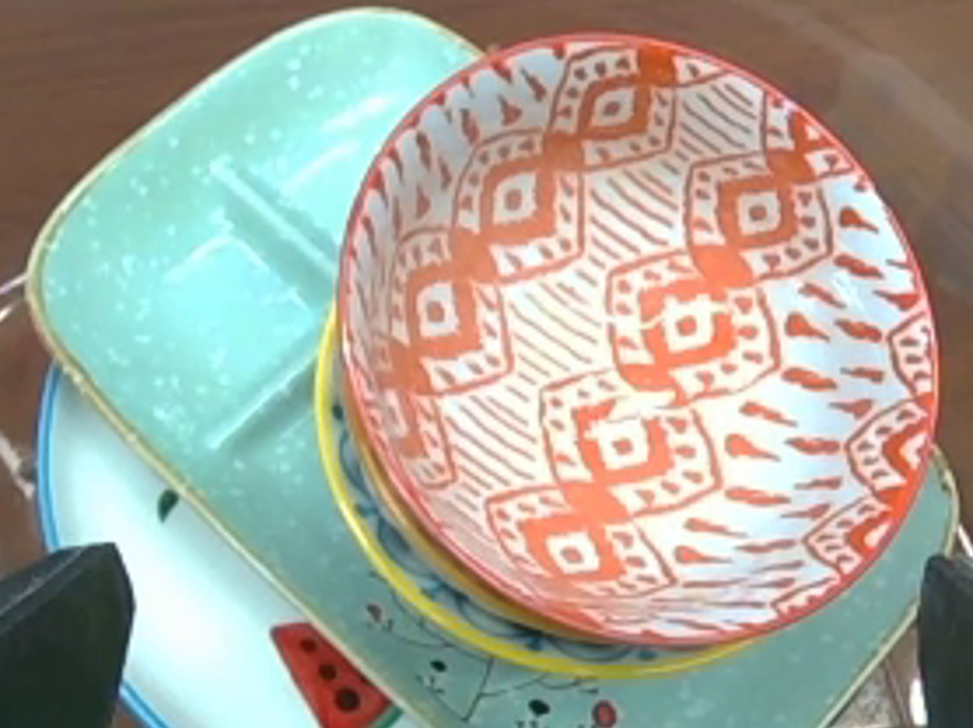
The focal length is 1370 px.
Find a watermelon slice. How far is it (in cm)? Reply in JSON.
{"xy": [341, 698], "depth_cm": 30.8}
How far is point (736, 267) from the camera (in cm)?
29.7
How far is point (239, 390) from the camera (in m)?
0.331
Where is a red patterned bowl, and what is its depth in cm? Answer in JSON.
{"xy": [635, 316], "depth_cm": 29.8}
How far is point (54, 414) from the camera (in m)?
0.316
